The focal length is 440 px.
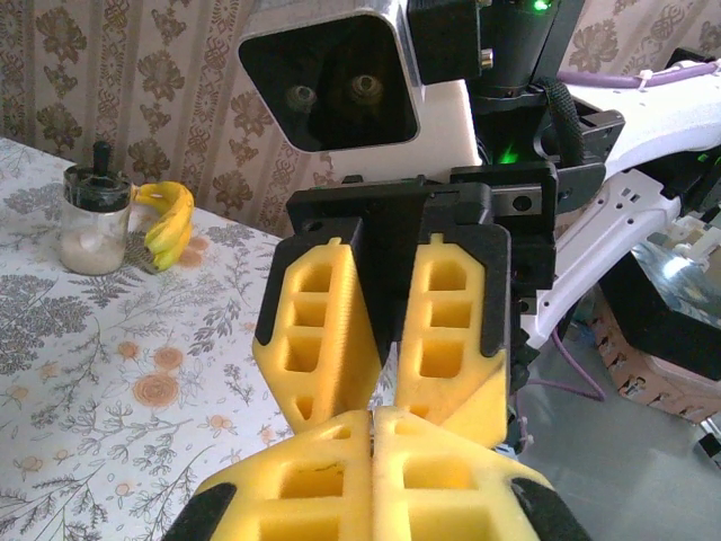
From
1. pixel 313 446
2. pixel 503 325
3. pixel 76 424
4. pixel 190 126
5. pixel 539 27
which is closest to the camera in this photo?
pixel 313 446

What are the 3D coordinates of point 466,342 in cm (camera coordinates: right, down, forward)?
(2.5, 1.7, 10.7)

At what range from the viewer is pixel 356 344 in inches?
5.21

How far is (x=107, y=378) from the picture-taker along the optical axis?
0.403 meters

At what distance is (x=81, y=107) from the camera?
0.674 meters

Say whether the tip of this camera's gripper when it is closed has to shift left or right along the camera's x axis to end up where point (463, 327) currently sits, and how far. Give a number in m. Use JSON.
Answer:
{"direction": "right", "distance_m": 0.024}

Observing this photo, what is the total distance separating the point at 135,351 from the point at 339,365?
15.57 inches

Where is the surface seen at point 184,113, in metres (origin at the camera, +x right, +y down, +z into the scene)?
(-0.277, -0.243, 0.671)

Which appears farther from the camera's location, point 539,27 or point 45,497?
point 45,497

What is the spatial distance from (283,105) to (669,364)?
804 millimetres

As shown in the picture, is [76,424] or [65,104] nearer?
[76,424]

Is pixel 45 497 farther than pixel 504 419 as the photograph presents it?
Yes

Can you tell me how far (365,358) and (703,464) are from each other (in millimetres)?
790

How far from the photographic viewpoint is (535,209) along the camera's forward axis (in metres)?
0.149

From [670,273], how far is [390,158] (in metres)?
0.816

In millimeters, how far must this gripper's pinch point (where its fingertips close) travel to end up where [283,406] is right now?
29

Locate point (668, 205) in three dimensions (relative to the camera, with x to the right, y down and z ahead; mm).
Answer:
(280, -60, 400)

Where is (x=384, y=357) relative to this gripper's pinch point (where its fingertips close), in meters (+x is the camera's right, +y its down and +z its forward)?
(0.006, -0.001, 0.074)

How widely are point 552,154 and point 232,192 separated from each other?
600 mm

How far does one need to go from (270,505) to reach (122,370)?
42.4 cm

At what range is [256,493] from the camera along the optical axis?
0.062 meters

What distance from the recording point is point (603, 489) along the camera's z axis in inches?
21.21

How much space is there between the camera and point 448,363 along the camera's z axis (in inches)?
4.32

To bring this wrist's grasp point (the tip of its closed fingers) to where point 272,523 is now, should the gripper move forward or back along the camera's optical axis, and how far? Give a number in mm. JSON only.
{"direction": "back", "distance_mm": 35}

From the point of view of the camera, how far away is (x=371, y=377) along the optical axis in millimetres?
148

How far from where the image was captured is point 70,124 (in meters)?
0.689

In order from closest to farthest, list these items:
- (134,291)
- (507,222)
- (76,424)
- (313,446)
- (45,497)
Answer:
(313,446) → (507,222) → (45,497) → (76,424) → (134,291)
